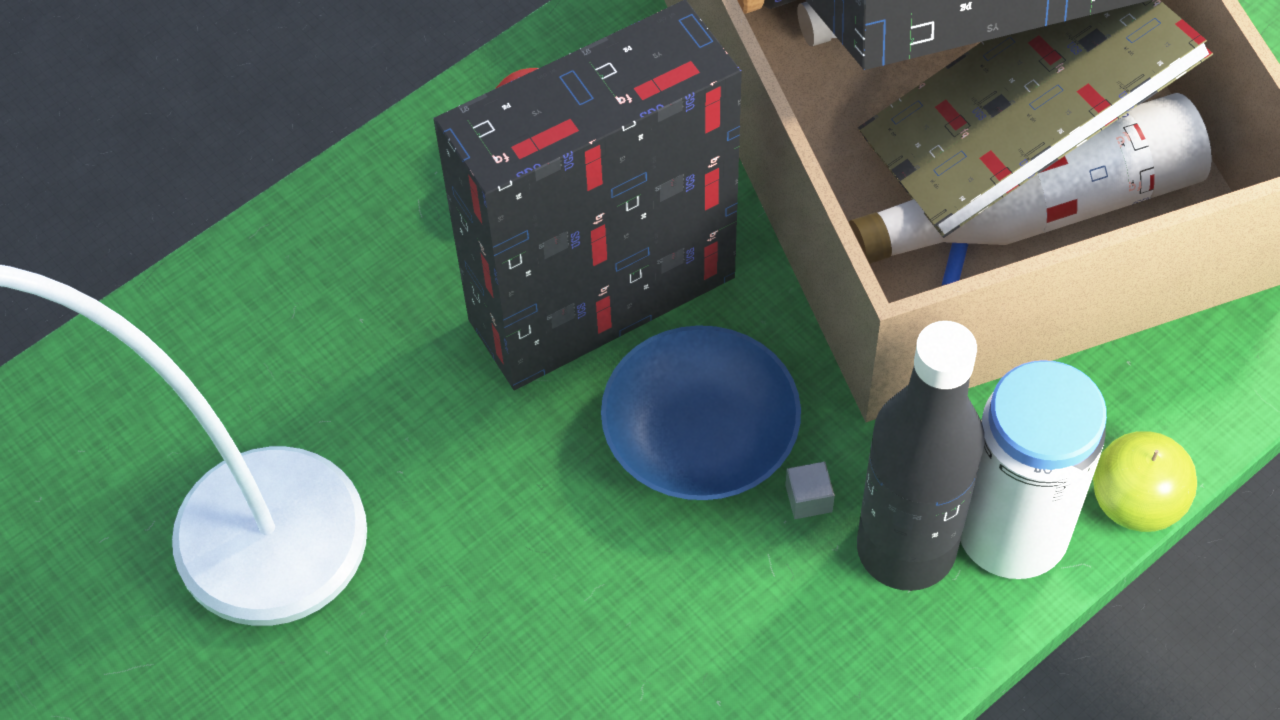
Input: depth from camera for the cube @ x=809, y=490
(A) 1.26m
(B) 2.06m
Output: (A) 1.26m
Input: Estimate the real-world distance between point x=272, y=86 and the bowl @ x=701, y=412.
(A) 1.07m
(B) 0.20m
(C) 0.35m
(D) 0.61m
Output: (A) 1.07m
Input: How far is the bottle @ x=1070, y=185 from where the picture was taken?
(A) 0.74m
(B) 1.32m
Output: (B) 1.32m
Input: From this vantage point, how far off is the bowl @ x=701, y=412?
(A) 0.74m
(B) 4.10m
(C) 1.31m
(D) 2.32m
Output: (C) 1.31m
